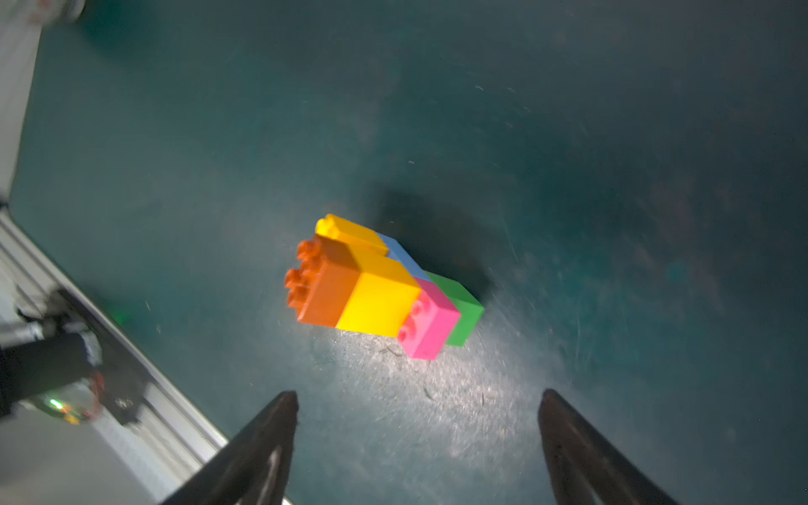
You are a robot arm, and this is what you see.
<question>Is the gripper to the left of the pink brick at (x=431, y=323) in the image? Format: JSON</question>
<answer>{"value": true}</answer>
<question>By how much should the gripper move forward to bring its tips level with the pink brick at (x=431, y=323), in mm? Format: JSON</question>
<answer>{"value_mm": 57}</answer>
